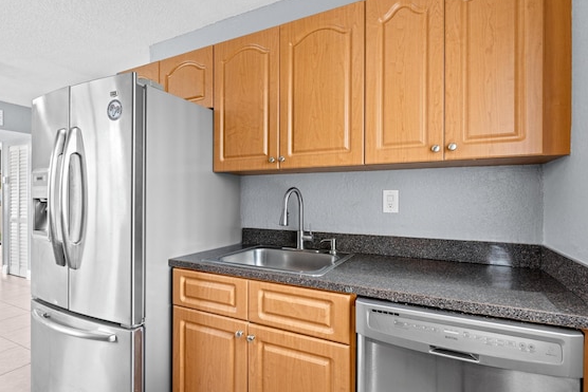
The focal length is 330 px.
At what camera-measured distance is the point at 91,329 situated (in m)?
1.64

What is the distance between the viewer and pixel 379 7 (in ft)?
5.03

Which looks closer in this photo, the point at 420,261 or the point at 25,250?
the point at 420,261

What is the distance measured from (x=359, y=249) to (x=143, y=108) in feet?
4.44

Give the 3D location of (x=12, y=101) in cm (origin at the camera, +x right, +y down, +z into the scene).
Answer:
(-380, -127, 450)

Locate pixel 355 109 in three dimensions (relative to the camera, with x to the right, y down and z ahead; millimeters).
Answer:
(294, -412, 1589)

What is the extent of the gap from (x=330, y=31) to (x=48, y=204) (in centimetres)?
171

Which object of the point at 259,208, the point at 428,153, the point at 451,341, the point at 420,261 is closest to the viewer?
the point at 451,341

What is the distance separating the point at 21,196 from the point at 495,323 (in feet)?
20.4

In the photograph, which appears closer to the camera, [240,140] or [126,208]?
[126,208]

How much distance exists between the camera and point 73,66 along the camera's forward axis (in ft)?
10.9

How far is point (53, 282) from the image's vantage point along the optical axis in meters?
1.80

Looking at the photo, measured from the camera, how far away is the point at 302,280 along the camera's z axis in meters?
1.35

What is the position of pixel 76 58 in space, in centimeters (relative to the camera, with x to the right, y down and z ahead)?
(-205, -130, 315)

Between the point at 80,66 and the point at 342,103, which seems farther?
the point at 80,66

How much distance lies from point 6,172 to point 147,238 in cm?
527

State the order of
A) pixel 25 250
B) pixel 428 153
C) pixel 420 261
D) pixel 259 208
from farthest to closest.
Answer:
1. pixel 25 250
2. pixel 259 208
3. pixel 420 261
4. pixel 428 153

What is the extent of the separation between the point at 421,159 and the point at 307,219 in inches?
33.9

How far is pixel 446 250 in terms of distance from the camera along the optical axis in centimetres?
172

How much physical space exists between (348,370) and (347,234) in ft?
2.78

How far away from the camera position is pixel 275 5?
2.33 metres

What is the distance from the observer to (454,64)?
1388 millimetres

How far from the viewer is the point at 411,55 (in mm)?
1463
